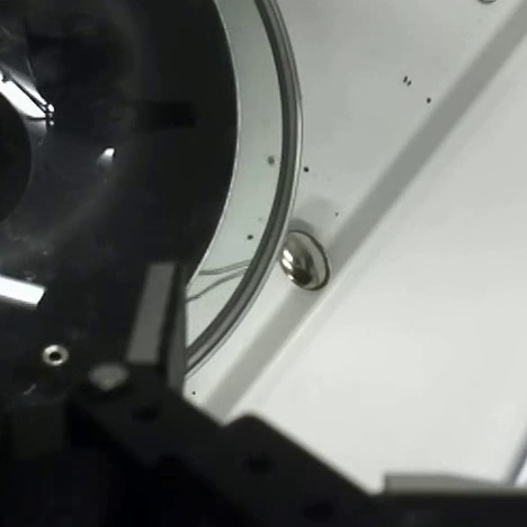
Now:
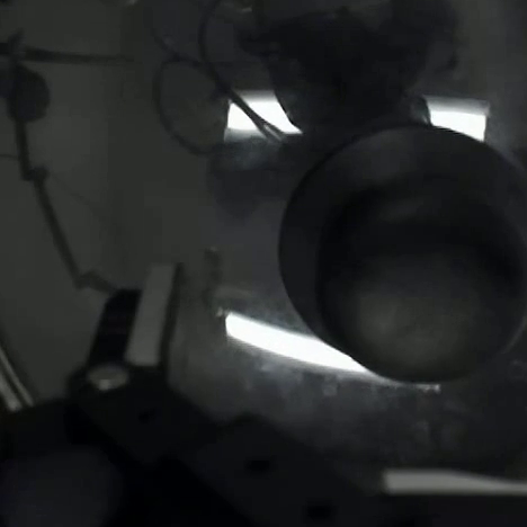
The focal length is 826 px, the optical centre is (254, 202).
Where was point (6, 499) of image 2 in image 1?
on the gripper
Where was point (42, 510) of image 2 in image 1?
on the gripper
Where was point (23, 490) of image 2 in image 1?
on the gripper
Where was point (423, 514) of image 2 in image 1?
on the gripper
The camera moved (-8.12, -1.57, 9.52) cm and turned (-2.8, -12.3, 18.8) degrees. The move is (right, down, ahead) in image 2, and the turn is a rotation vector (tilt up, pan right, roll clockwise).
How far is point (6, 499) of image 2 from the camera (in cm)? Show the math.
Match in image 1: it moves with the camera, so can't triangulate
Depth ≈ 10.3 cm
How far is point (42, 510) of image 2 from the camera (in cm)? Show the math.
Match in image 1: it moves with the camera, so can't triangulate
Depth ≈ 11.2 cm
